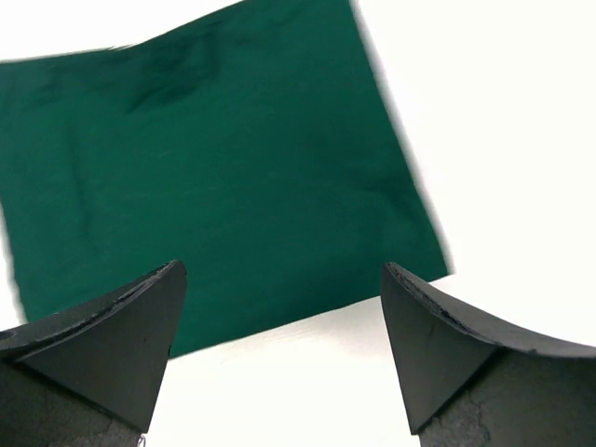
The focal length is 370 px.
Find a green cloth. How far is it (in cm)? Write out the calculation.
Location: (226, 144)
Edges: (168, 33), (246, 334)
Size in the image = sqrt((246 - 168)^2 + (334 - 33)^2) = 311 px
Real size ≈ 29.1 cm
Distance from the camera = focal length * real size / size in the image = 370 * 29.1 / 311 = 34.6 cm
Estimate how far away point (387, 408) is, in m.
0.377
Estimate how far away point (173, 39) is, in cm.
34.7
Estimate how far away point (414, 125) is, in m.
0.401
